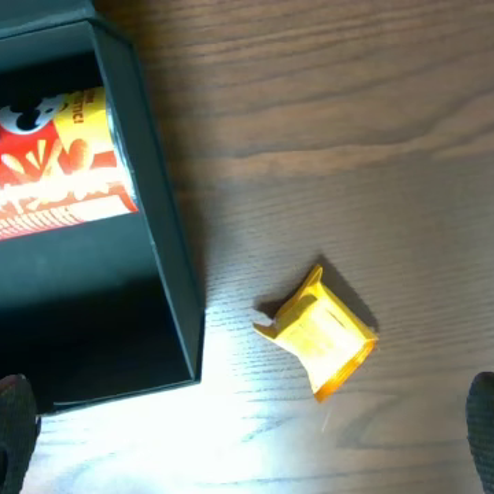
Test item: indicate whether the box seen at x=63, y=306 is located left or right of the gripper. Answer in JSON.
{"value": "left"}
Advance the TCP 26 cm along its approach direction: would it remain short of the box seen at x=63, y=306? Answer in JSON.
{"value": false}
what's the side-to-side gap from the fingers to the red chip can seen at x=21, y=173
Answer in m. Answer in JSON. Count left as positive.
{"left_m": 0.105}
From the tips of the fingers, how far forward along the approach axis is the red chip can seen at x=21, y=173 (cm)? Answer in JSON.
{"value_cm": 12.9}
